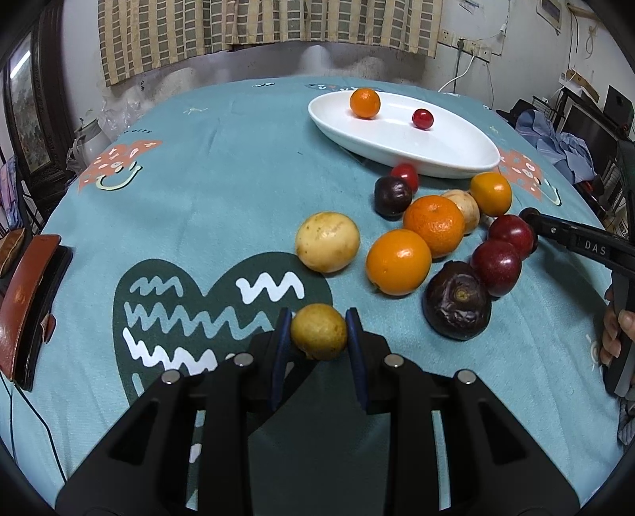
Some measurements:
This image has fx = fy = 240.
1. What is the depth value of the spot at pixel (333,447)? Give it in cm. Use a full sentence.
Seen from the camera, the spot at pixel (333,447) lies at a depth of 8.7 centimetres.
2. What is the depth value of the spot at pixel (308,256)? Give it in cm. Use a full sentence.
Seen from the camera, the spot at pixel (308,256) lies at a depth of 13.8 centimetres.
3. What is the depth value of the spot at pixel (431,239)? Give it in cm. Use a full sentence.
Seen from the camera, the spot at pixel (431,239) lies at a depth of 14.3 centimetres.
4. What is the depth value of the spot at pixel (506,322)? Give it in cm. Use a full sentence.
Seen from the camera, the spot at pixel (506,322) lies at a depth of 12.7 centimetres.
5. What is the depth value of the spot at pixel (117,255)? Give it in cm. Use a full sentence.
Seen from the camera, the spot at pixel (117,255) lies at a depth of 14.7 centimetres.
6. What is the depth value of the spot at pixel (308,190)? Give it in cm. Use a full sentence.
Seen from the camera, the spot at pixel (308,190) lies at a depth of 20.2 centimetres.
